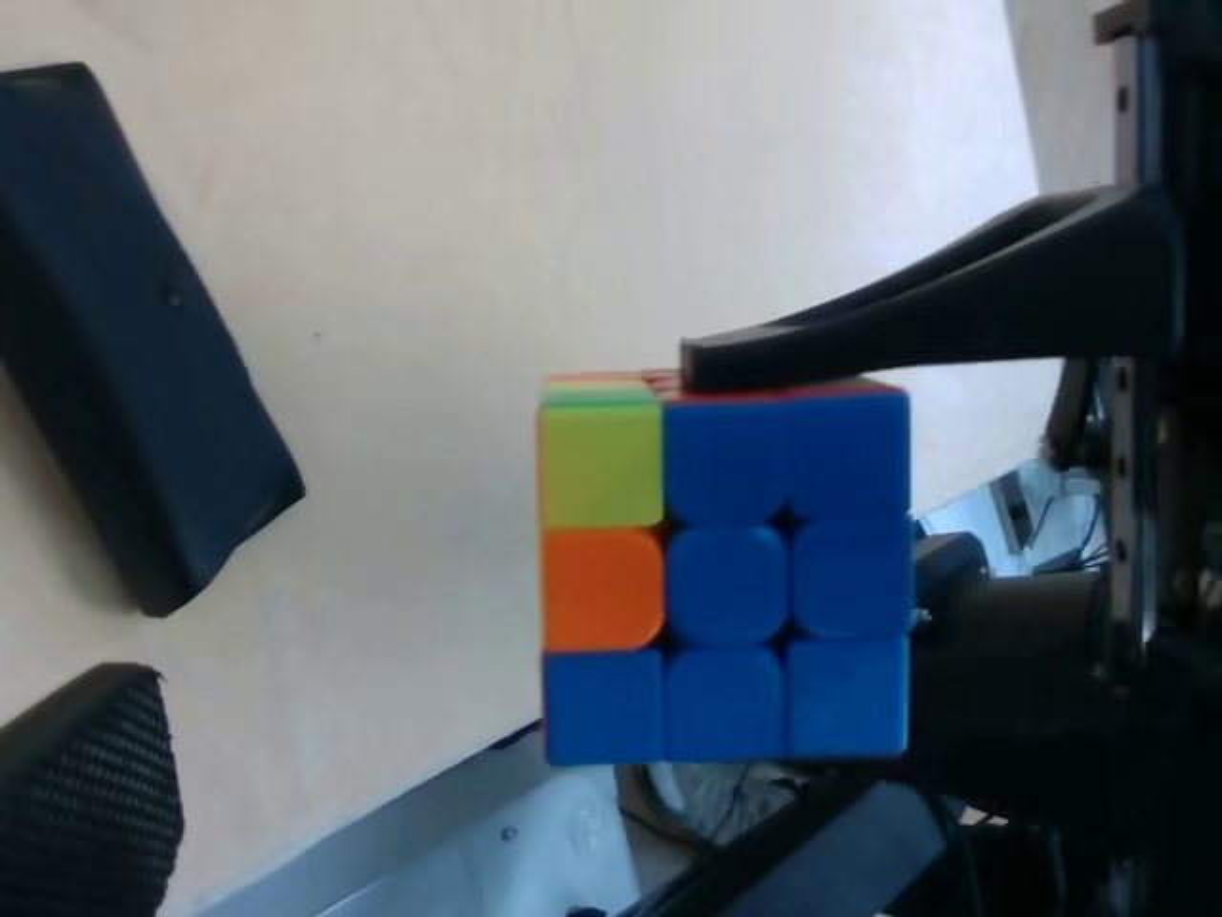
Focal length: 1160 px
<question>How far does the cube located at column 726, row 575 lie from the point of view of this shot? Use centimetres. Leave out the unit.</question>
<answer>15.4</answer>
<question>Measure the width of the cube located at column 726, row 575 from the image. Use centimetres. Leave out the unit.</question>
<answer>4.9</answer>
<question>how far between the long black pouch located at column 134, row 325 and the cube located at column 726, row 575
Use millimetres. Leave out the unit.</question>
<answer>271</answer>
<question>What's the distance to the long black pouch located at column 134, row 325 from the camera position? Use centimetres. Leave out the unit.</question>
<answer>36.2</answer>
